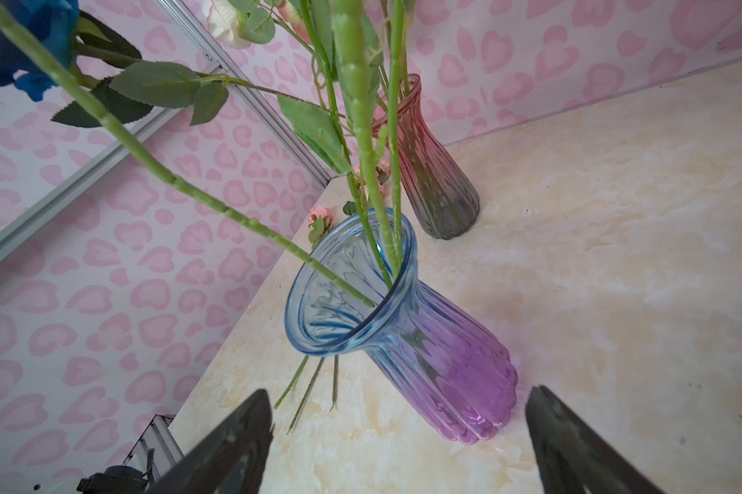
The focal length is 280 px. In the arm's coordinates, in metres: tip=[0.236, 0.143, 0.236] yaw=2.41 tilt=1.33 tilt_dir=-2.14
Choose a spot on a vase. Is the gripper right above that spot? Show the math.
Vase: pixel (435, 352)
Where the gripper would land: (549, 492)
Offset right in the image ≈ -0.025 m
Offset up in the image ≈ 0.062 m
Image right, in the arm's axes = (cos(yaw), sin(yaw)) = (cos(2.41), sin(2.41)) = (-0.744, 0.668)
Image up, in the arm's axes = (-sin(yaw), cos(yaw)) = (-0.668, -0.744)
Move = offset right × image right + offset up × image up = -0.025 × (-0.744, 0.668) + 0.062 × (-0.668, -0.744) = (-0.023, -0.063) m
Target = tip + move = (0.236, 0.143) + (-0.023, -0.063) = (0.213, 0.080) m
Distance to move = √((-0.023)² + (-0.063)²) = 0.067 m
Lined up (within 0.02 m)? 0.067 ≥ 0.02, so no
